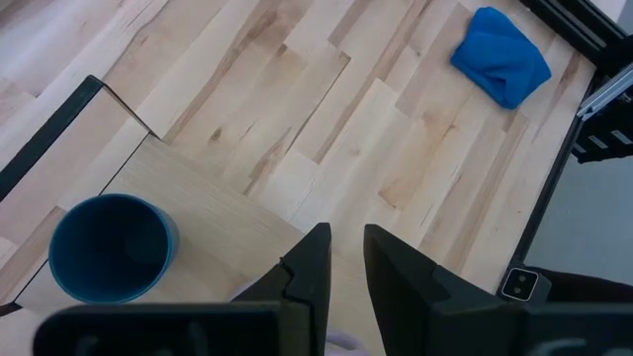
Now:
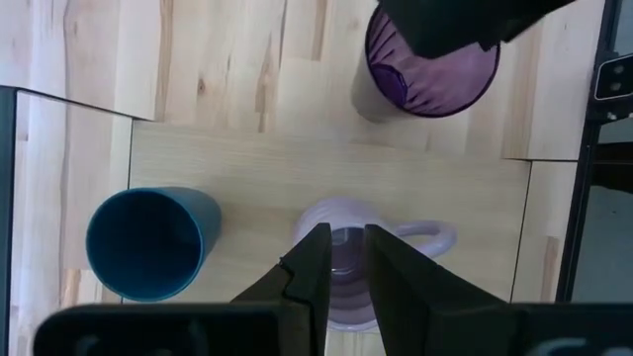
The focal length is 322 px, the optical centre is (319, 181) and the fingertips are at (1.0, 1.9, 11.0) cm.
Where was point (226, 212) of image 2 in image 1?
[182, 247]
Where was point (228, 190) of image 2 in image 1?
[193, 229]
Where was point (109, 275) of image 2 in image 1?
[66, 276]
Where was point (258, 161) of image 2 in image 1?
[231, 217]
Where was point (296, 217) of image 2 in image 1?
[239, 281]
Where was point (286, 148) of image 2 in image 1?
[258, 218]
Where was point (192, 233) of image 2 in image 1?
[155, 252]
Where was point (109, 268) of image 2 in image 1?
[68, 269]
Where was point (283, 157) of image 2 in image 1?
[252, 224]
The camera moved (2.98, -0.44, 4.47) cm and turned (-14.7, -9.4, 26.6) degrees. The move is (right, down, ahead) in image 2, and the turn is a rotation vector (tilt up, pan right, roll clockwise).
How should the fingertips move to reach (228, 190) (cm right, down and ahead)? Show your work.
Same point in image 1: (193, 229)
Lens distortion: small
Without the rotation = (193, 229) rotated by (14.7, 9.4, -26.6) degrees = (265, 185)
Shift in x = 265 - 228 = 37 px
Pixels from centre = 265 - 319 = -54 px
Depth = (focal length * move right - pixels from centre * move ahead) / shift = (322 * 2.98 - (-54) * 4.47) / 37 = (959.56 - (-241.38)) / 37 = 1200.94 / 37 = 32.5 cm
Right of the camera = (x - centre x) * depth / focal length = (228 - 319) * 32.5 / 322 = -9.2 cm
Down from the camera = (y - centre y) * depth / focal length = (190 - 181) * 32.5 / 322 = 0.9 cm
Offset = (right, down, depth) - fingertips = (-9.2, 0.9, 32.5) - (1.0, 1.9, 11.0) = (-10.2, -1.0, 21.5) cm
Between the fingers? no
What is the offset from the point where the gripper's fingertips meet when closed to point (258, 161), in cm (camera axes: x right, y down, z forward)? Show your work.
Same point in image 1: (231, 217)
Lens distortion: small
Without the rotation = (231, 217) rotated by (14.7, 9.4, -26.6) degrees = (291, 159)
Shift in x = 291 - 258 = 33 px
Pixels from centre = 291 - 319 = -28 px
Depth = (focal length * move right - pixels from centre * move ahead) / shift = (322 * 2.98 - (-28) * 4.47) / 33 = (959.56 - (-125.16)) / 33 = 1084.72 / 33 = 32.9 cm
Right of the camera = (x - centre x) * depth / focal length = (258 - 319) * 32.9 / 322 = -6.2 cm
Down from the camera = (y - centre y) * depth / focal length = (161 - 181) * 32.9 / 322 = -2.0 cm
Offset = (right, down, depth) - fingertips = (-6.2, -2.0, 32.9) - (1.0, 1.9, 11.0) = (-7.2, -3.9, 21.9) cm
Between the fingers? no
